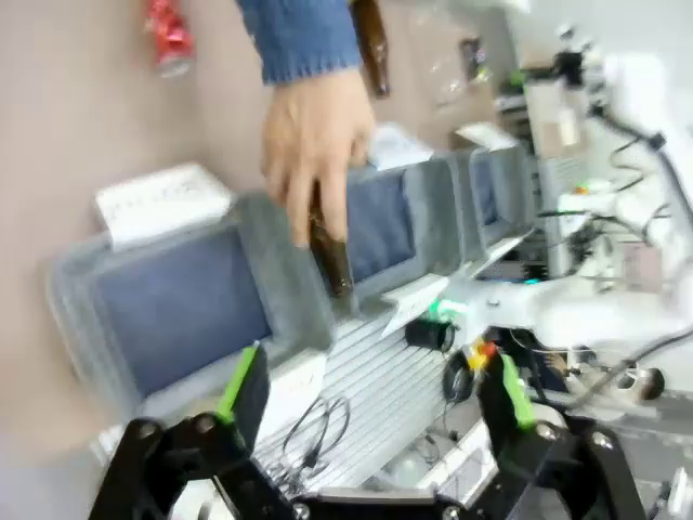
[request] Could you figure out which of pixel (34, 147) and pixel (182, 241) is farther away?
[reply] pixel (182, 241)
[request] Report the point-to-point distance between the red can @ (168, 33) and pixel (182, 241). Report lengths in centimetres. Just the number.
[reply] 25.7
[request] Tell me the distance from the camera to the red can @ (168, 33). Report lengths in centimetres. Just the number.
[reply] 37.2
